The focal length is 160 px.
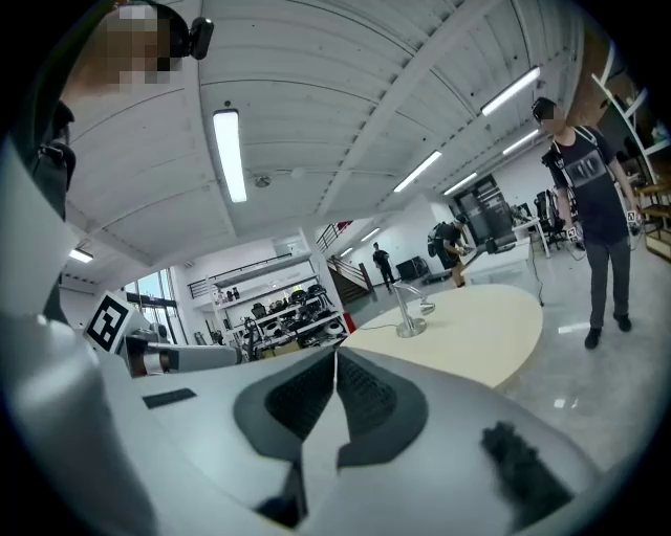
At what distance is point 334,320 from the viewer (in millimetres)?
3022

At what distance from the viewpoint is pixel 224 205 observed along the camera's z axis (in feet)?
6.30

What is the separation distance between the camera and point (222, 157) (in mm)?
1097

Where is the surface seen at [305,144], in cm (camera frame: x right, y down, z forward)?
(-43.6, -166.8, 176.8)

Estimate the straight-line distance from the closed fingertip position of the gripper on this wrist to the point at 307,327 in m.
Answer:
2.72

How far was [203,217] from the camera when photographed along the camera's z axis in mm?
2124

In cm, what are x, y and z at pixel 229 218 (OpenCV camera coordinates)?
(-180.7, -84.9, 224.4)

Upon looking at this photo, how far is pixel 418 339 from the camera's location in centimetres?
60.6

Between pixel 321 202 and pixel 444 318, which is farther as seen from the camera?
pixel 321 202

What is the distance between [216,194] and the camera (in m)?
1.64

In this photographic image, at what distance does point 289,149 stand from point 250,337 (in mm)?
2566

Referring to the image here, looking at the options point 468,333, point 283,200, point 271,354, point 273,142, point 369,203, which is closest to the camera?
point 468,333

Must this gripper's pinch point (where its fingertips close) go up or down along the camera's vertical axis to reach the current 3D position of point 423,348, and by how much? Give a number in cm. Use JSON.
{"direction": "down", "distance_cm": 25.1}

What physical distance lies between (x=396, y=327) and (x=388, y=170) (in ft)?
11.11

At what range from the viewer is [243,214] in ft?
8.53

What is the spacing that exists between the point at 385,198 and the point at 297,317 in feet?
13.16

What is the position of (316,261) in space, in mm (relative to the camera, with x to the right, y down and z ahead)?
(-481, -178, 3402)

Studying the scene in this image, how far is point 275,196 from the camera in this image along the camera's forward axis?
2.55 metres

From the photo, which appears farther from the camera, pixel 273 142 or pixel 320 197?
pixel 320 197

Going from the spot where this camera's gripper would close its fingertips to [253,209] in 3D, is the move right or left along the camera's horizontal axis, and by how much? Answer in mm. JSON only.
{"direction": "left", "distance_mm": 1571}

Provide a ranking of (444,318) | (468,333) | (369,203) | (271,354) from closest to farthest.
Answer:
(468,333)
(444,318)
(271,354)
(369,203)

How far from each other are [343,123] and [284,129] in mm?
756

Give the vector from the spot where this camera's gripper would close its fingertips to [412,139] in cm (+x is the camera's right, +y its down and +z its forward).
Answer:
(134.2, -239.0, 210.1)

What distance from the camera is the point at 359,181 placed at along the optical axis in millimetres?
3090

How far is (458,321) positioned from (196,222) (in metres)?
3.52

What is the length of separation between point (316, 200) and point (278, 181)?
1.13 meters
